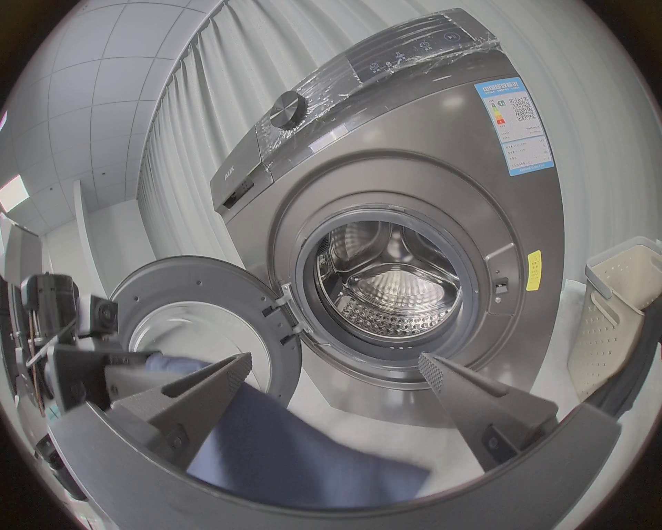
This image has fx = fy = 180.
<question>which is nearer, the surface at column 379, row 122 or the surface at column 290, row 373</question>
<answer>surface at column 379, row 122</answer>
<question>From the camera, how far is the surface at column 394, row 194? (in inches) Leave out the unit.</question>
<answer>8.5</answer>
<question>From the camera's point of view, is the surface at column 339, row 121 more than 4 inches away? Return a boolean.</question>
<answer>true</answer>
<question>Identify whichever of the surface at column 291, row 185 and the surface at column 430, row 268 lies farther from the camera.</question>
<answer>surface at column 430, row 268</answer>
<question>The surface at column 197, row 212 is how far from the camera? (in inches) Leave out the unit.</question>
<answer>51.8</answer>
